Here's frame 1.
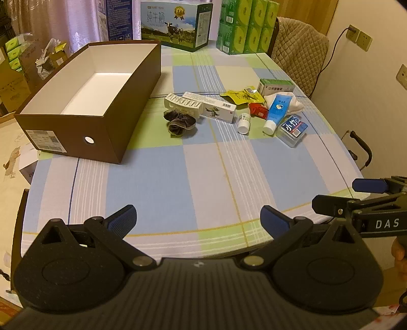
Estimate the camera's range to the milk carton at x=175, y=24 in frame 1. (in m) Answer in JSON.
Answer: {"answer_m": 0.583}
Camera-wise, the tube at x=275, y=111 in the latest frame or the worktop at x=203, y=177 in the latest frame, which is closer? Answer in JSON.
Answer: {"answer": "worktop"}
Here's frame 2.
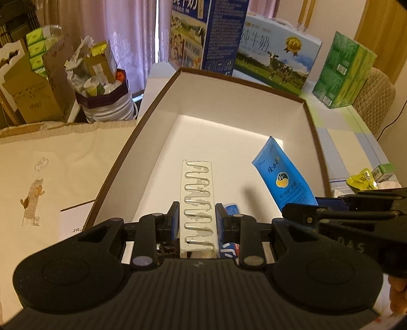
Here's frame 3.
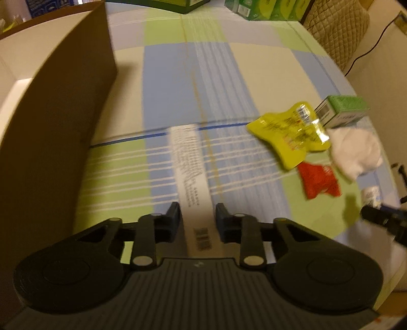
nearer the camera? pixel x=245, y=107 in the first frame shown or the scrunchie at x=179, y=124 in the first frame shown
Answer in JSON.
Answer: {"answer": "scrunchie at x=179, y=124 in the first frame shown"}
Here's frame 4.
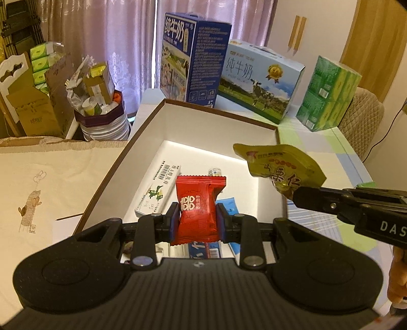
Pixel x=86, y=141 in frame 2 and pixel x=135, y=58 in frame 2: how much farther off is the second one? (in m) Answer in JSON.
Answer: {"answer_m": 0.597}
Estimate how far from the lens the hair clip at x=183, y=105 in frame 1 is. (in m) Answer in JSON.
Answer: {"answer_m": 0.394}
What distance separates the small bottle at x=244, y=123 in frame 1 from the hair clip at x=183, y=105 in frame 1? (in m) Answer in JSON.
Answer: {"answer_m": 0.136}
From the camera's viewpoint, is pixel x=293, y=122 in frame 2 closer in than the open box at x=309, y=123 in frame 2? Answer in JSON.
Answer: {"answer": false}
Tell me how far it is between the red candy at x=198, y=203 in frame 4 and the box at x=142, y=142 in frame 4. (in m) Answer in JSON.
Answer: {"answer_m": 0.214}
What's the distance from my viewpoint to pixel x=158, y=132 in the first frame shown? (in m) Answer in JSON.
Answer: {"answer_m": 0.395}
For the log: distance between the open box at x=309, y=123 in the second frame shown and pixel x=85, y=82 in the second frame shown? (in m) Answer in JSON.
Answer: {"answer_m": 0.939}
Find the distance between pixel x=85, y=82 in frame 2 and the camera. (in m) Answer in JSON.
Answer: {"answer_m": 0.751}
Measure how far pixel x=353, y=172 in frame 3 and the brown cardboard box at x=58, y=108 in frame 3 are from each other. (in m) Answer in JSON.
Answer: {"answer_m": 0.349}
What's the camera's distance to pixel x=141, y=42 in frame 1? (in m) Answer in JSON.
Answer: {"answer_m": 0.445}
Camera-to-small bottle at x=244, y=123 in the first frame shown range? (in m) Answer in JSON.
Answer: {"answer_m": 0.401}
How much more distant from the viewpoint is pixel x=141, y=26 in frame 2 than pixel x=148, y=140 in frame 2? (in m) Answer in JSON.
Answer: {"answer_m": 0.821}
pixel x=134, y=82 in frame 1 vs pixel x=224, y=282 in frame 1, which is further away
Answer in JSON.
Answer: {"answer": "pixel x=134, y=82 in frame 1"}
